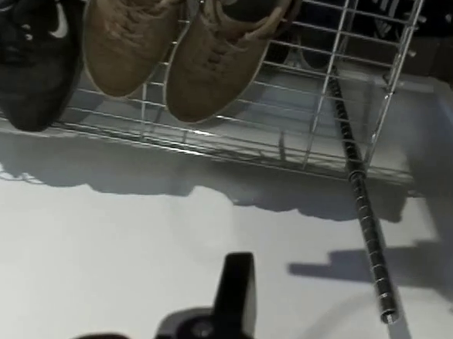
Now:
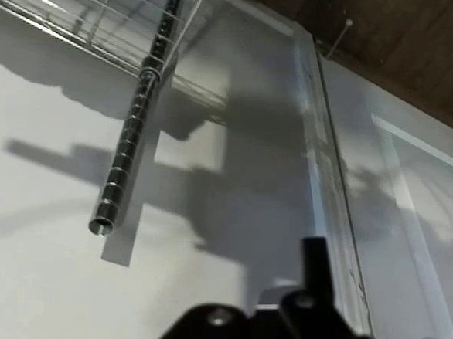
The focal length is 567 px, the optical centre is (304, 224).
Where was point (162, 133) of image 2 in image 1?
[381, 220]
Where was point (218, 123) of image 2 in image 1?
[416, 197]
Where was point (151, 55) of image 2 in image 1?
[350, 159]
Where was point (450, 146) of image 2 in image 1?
out of view
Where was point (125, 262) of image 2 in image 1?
out of view
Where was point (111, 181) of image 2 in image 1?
[380, 277]
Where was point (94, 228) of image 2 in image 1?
[385, 319]
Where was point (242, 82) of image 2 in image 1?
[415, 151]
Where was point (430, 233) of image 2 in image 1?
out of view
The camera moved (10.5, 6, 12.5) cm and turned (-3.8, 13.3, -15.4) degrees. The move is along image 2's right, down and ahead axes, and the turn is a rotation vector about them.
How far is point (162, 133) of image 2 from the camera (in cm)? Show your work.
Match in image 1: (381, 220)
Lens distortion: small
With the camera's turn undone = (381, 220) rotated by (3.8, -13.3, 15.4) degrees = (254, 186)
Disparity in x = 254 - 162 = 92 px
Pixels from centre = 254 - 304 = -50 px
Depth = (focal length * move right - pixels from centre * move ahead) / disparity = (567 * 10.5 - (-50) * 12.5) / 92 = (5953.5 - (-625)) / 92 = 6578.5 / 92 = 71.5 cm
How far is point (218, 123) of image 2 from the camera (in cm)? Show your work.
Match in image 1: (416, 197)
Lens distortion: small
With the camera's turn undone = (416, 197) rotated by (3.8, -13.3, 15.4) degrees = (293, 173)
Disparity in x = 293 - 218 = 75 px
Pixels from centre = 293 - 304 = -11 px
Depth = (focal length * move right - pixels from centre * move ahead) / disparity = (567 * 10.5 - (-11) * 12.5) / 75 = (5953.5 - (-137.5)) / 75 = 6091 / 75 = 81.2 cm
